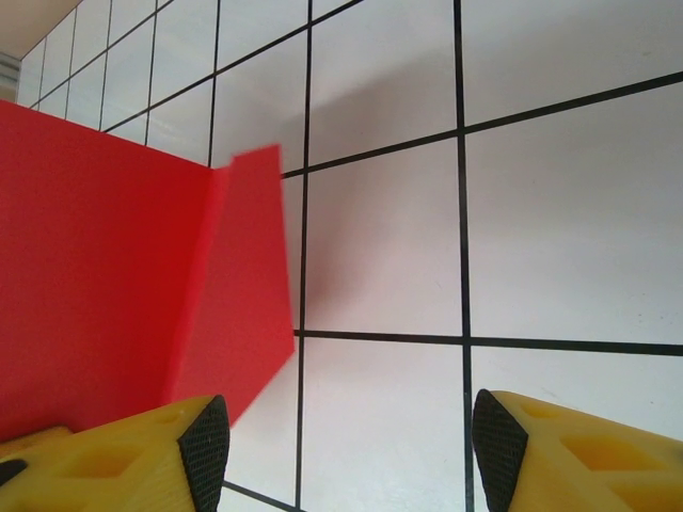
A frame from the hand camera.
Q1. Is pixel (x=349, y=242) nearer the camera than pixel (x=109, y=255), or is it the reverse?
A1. Pixel (x=109, y=255)

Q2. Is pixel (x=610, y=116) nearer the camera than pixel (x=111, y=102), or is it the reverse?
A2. Pixel (x=610, y=116)

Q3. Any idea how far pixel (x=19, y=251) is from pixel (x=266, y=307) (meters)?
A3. Approx. 0.096 meters

